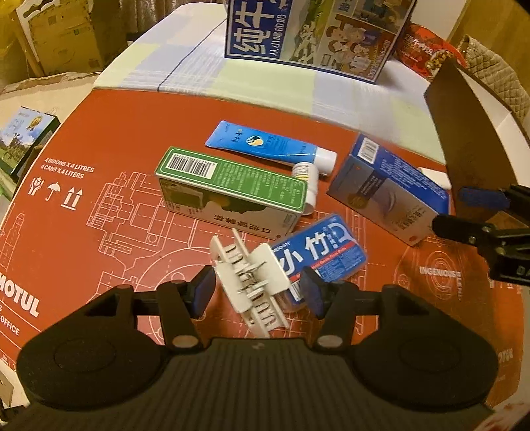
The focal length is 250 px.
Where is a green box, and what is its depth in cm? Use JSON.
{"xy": [227, 193], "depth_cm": 17.5}
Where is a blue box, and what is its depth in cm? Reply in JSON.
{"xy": [376, 183], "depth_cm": 20.7}
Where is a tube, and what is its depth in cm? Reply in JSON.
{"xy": [229, 137], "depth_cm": 26.9}
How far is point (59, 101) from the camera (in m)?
0.640
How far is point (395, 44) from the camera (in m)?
0.297
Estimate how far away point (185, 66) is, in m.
0.332
